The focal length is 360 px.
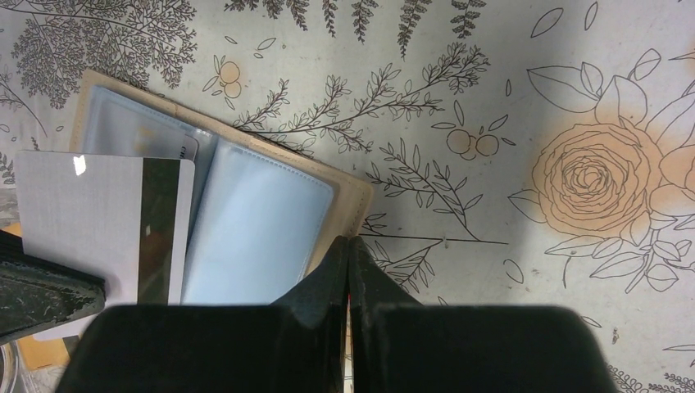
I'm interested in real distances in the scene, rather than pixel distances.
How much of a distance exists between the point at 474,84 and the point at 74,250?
0.164 meters

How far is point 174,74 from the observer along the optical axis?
0.168 meters

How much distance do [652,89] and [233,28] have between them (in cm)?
16.3

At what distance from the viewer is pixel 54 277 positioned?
129mm

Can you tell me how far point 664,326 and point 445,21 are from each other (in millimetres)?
136

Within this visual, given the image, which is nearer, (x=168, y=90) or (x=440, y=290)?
(x=440, y=290)

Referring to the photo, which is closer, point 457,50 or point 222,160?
point 457,50

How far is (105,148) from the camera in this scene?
169 millimetres

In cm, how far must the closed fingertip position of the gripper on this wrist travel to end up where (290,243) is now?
2.7

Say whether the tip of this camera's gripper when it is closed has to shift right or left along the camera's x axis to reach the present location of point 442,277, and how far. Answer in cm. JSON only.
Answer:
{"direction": "right", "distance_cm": 3.8}

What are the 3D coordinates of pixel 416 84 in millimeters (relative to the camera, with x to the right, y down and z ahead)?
(26, -45, 138)

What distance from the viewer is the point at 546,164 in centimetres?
12.9

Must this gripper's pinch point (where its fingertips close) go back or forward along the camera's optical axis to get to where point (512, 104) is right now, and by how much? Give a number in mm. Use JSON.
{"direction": "back", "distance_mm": 20}

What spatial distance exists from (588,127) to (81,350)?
0.484 feet

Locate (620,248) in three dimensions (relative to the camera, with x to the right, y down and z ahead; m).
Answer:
(0.097, 0.017, 0.126)

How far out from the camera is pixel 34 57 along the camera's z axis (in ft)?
0.628

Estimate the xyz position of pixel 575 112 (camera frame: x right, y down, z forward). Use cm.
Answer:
(8.0, -3.1, 12.4)

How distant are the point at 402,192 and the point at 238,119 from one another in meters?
0.082

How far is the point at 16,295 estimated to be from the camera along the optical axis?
12.4 cm

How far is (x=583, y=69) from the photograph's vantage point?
4.80 inches

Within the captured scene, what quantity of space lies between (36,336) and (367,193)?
0.148 meters

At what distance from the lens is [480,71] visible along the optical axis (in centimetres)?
13.1

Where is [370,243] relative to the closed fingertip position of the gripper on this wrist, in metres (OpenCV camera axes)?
(0.009, 0.000, 0.002)

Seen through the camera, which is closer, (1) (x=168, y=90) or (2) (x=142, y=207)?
(2) (x=142, y=207)

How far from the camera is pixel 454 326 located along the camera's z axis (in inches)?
1.28
